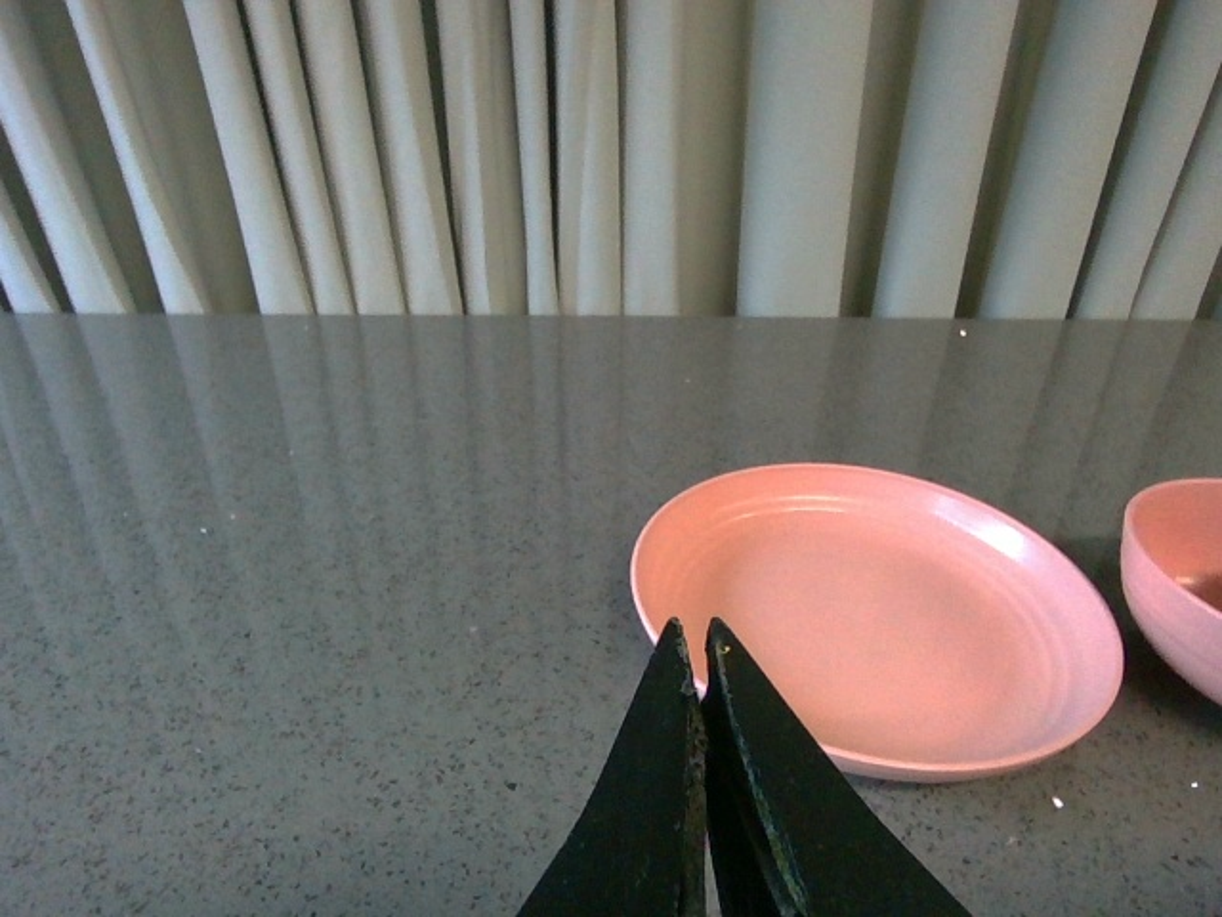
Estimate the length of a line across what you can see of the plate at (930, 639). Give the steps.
Real size ~ 19.1 cm
Edge pixels: (699, 485), (1071, 742)
Size in the image = sqrt((1071 - 699)**2 + (742 - 485)**2) = 452 px
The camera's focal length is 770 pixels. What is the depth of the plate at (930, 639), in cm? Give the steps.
Distance from the camera = focal length * real size / size in the image = 770 * 19.1 / 452 = 32.5 cm
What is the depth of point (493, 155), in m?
0.634
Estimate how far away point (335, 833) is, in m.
0.245
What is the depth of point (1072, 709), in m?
0.277
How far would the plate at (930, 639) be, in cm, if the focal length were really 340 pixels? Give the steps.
Distance from the camera = focal length * real size / size in the image = 340 * 19.1 / 452 = 14.4 cm
